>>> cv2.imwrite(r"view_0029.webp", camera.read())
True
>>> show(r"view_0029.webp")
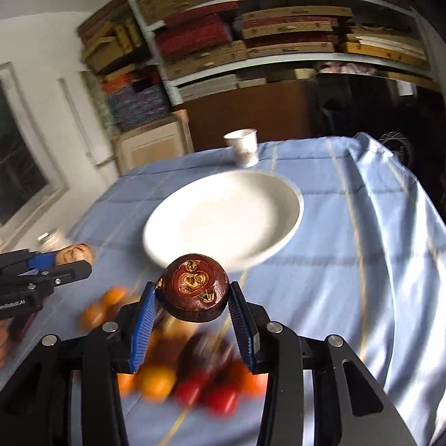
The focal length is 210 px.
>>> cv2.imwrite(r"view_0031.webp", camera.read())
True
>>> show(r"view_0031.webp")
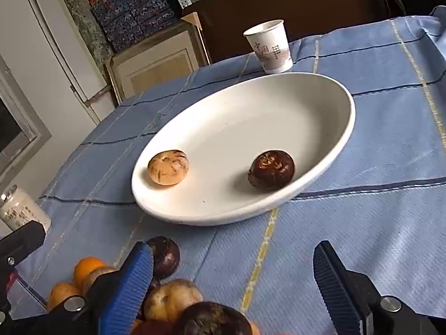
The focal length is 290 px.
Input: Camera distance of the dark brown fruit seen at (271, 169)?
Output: Approximately 0.243 meters.
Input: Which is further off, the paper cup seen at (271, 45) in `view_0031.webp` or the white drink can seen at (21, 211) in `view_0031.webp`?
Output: The farther one is the paper cup.
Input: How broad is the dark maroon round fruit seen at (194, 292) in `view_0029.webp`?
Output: Best guess: 0.040 meters.
